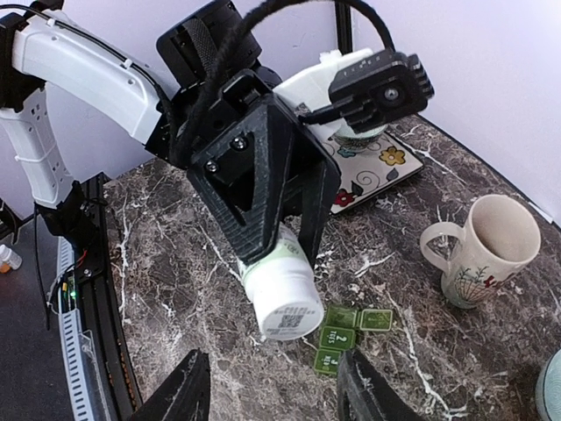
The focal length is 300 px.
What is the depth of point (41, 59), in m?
0.201
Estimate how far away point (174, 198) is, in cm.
55.7
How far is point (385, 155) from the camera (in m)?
0.526
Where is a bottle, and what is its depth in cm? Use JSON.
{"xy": [277, 282], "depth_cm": 10.8}
